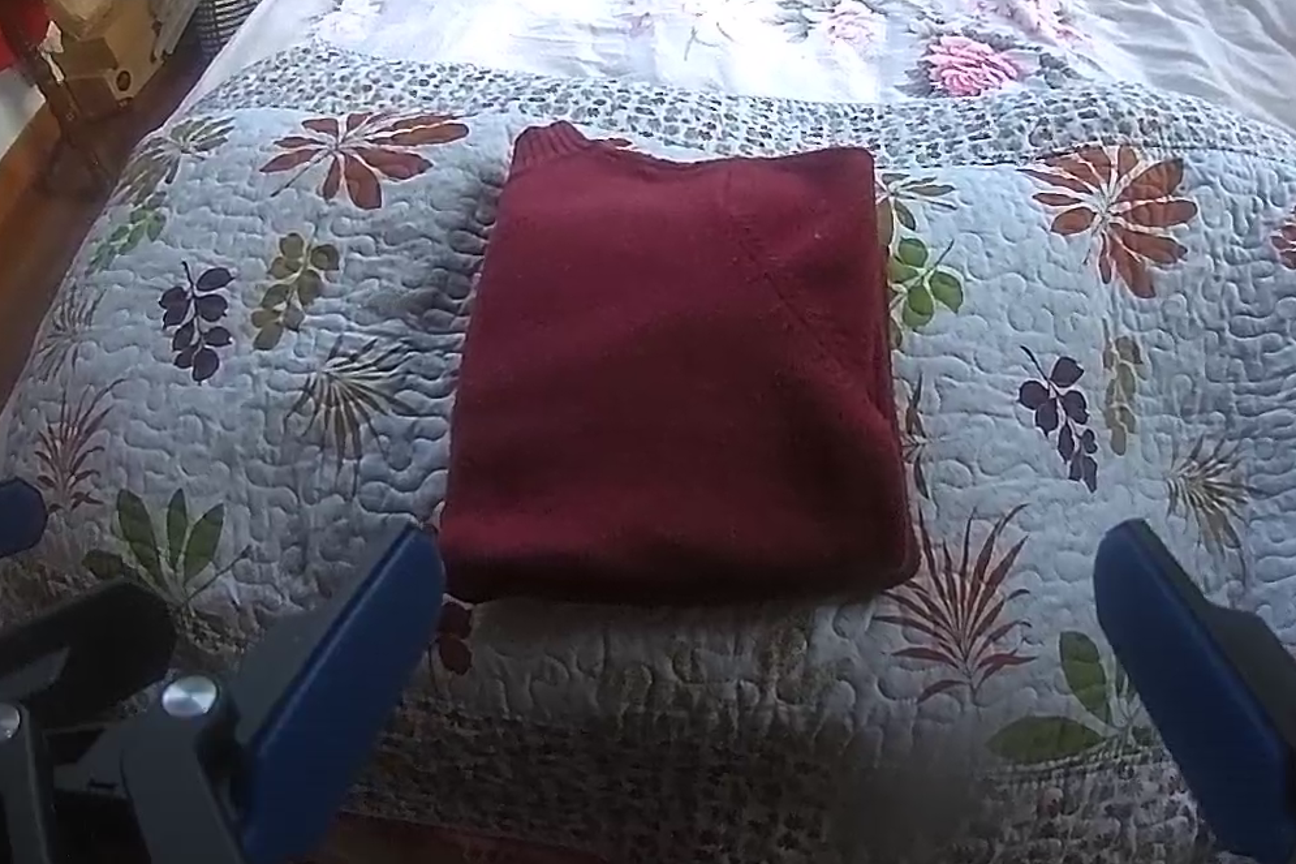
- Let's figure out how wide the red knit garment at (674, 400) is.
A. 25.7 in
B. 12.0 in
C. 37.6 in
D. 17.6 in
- B
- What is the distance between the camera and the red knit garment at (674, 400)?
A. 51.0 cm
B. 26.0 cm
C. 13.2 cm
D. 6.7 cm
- A
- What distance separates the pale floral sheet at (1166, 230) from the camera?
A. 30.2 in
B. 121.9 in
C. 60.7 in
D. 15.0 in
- A
